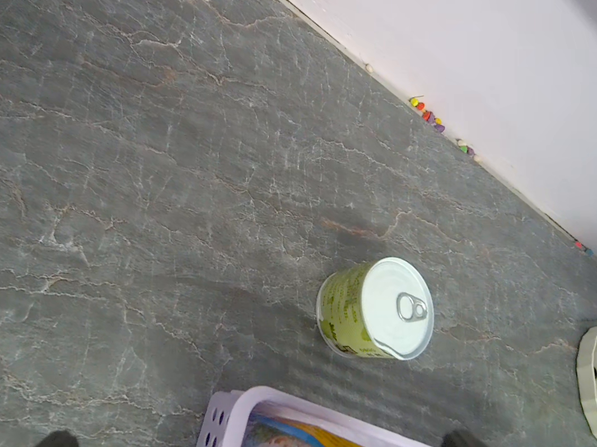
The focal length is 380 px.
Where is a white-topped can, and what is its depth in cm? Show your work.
Position in the image: (373, 301)
Opposite edges: (316, 308), (433, 308)
Span in the image = 433 - 316 = 117 px
Actual span ≈ 9.5 cm
Depth = focal length * actual span / span in the image = 380 * 9.5 / 117 = 30.9 cm
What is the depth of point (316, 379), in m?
0.32
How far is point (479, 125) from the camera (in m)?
0.49
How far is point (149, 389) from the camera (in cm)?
26.5
